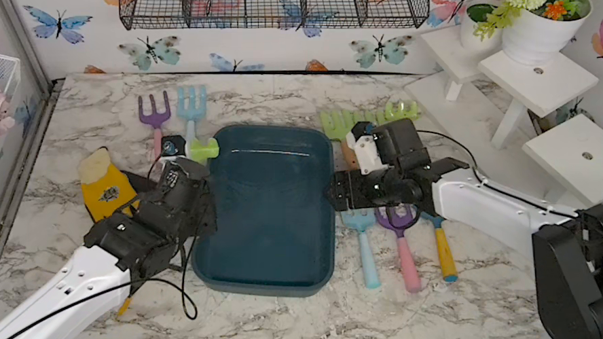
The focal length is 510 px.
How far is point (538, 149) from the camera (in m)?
0.915
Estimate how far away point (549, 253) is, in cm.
48.9
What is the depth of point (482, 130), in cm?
113.3
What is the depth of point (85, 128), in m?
1.159
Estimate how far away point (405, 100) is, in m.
1.203
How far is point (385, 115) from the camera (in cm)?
116.6
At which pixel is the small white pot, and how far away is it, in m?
(478, 6), 1.063 m
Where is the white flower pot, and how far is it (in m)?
(538, 39), 0.890 m
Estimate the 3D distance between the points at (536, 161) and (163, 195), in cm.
67.5
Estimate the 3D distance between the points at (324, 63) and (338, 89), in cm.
9.0
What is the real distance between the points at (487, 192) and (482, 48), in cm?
51.6
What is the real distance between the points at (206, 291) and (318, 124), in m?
0.453
